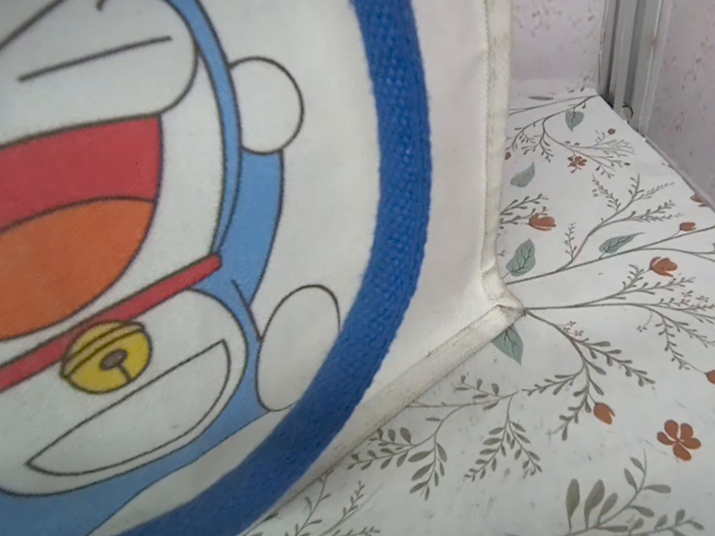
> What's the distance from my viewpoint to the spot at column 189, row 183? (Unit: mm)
About 163 millimetres.
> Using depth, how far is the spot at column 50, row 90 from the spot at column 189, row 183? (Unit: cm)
About 3.3 centimetres.
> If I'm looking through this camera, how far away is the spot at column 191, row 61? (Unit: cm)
About 15.2 centimetres.
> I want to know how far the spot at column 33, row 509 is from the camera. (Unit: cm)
About 17.8 centimetres.
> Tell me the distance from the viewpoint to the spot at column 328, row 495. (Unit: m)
About 0.221 metres.
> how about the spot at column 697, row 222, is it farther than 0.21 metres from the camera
Yes.
